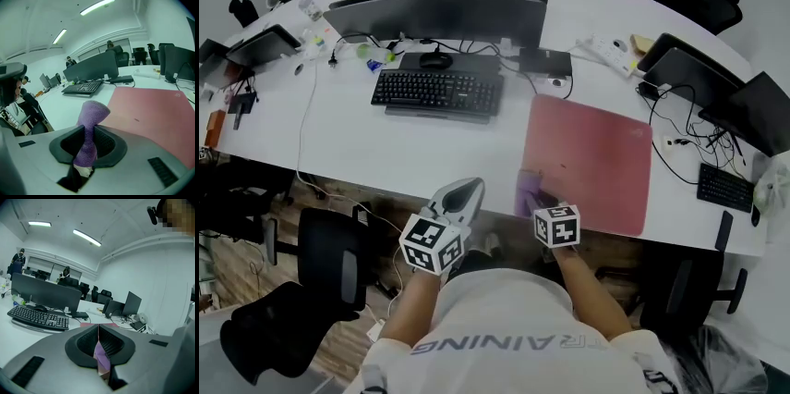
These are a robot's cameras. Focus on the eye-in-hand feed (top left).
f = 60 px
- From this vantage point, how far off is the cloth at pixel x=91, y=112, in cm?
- Maybe 10.7 cm.
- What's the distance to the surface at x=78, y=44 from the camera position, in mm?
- About 2706 mm from the camera.
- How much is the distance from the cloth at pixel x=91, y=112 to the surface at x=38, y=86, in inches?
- Best guess: 160.4 in.
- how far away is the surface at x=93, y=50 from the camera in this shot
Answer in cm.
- Around 306.7 cm.
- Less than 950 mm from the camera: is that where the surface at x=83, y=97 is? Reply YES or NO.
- YES
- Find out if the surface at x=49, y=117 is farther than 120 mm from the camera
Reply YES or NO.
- YES
